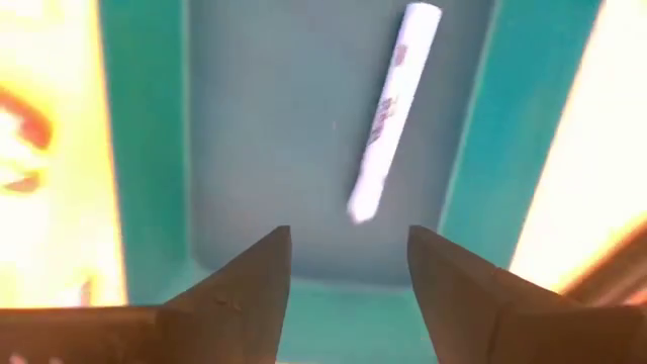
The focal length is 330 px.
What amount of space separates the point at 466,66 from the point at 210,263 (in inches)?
8.09

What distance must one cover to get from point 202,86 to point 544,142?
0.578ft

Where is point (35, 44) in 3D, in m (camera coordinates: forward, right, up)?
(0.179, -0.157, 0.077)

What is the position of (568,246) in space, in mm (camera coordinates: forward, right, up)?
(227, 174, -44)

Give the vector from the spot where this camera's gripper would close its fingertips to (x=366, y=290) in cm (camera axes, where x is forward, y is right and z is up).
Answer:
(12.8, 2.2, -5.9)

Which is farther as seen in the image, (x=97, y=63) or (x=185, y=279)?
(x=185, y=279)

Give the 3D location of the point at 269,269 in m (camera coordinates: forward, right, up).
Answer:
(0.074, -0.012, -0.019)

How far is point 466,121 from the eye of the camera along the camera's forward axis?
19.6 centimetres

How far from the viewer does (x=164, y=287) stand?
19.2 cm

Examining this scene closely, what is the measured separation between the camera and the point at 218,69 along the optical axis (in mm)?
185

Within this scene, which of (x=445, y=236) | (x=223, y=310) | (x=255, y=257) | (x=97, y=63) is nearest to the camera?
(x=223, y=310)

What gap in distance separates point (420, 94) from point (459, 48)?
32mm

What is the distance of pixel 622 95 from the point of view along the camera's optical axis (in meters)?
0.195

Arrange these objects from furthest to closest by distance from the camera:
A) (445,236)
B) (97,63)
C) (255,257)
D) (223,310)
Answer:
(445,236) → (97,63) → (255,257) → (223,310)

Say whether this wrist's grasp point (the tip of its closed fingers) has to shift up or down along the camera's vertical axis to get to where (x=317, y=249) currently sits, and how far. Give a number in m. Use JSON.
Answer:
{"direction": "down", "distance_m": 0.026}

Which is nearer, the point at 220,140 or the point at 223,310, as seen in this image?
the point at 223,310

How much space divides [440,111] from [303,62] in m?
0.085

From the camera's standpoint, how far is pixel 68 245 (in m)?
0.221

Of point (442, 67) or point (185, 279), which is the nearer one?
point (442, 67)

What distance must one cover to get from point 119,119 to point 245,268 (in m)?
0.102

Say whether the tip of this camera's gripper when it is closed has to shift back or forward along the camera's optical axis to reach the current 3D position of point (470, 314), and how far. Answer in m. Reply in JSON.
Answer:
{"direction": "back", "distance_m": 0.040}

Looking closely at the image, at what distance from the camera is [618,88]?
19.4 centimetres

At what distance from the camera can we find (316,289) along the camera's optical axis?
0.771 feet

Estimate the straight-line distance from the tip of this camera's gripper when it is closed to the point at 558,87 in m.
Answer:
0.108

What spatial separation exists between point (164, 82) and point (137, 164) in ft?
0.150

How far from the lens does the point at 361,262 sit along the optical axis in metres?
0.229

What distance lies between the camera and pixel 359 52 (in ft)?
0.598
